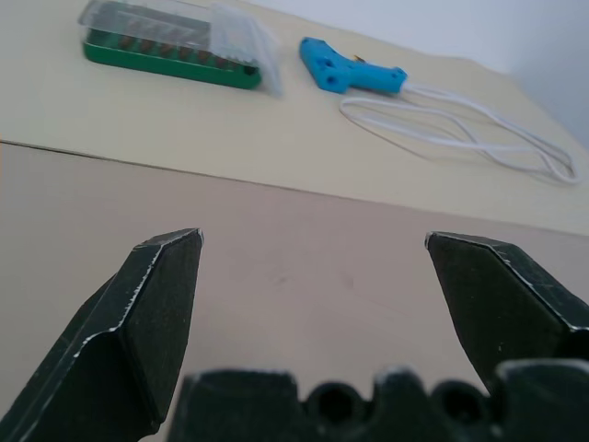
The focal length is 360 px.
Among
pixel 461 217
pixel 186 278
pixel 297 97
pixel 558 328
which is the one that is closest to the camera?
pixel 558 328

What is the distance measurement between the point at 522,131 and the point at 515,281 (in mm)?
506

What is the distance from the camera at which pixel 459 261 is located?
83mm

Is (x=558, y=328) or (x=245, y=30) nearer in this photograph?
(x=558, y=328)

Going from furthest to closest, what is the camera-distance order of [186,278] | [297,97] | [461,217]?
[297,97] > [461,217] > [186,278]

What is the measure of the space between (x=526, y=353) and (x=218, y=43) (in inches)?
14.07

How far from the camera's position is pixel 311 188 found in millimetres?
261

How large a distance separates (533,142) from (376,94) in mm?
221

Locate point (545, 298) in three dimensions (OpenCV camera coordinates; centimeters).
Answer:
(4.4, 1.4, 6.2)

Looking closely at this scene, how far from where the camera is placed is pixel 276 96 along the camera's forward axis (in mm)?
353

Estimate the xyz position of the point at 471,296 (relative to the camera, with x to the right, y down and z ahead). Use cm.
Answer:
(3.9, 1.7, 7.8)

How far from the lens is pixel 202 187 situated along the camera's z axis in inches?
9.03

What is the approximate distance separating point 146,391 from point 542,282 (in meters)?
0.073

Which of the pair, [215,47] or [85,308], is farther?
[215,47]

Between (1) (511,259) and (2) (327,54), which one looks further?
(2) (327,54)

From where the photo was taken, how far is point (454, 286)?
0.279 feet

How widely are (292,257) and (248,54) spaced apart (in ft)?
0.807

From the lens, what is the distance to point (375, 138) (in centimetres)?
34.7

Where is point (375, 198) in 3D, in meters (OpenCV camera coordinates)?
(0.064, -0.016, 0.274)

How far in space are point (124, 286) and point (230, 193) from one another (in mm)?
171

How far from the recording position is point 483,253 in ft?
0.247

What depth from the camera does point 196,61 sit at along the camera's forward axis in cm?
31.8

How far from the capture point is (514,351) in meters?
0.065
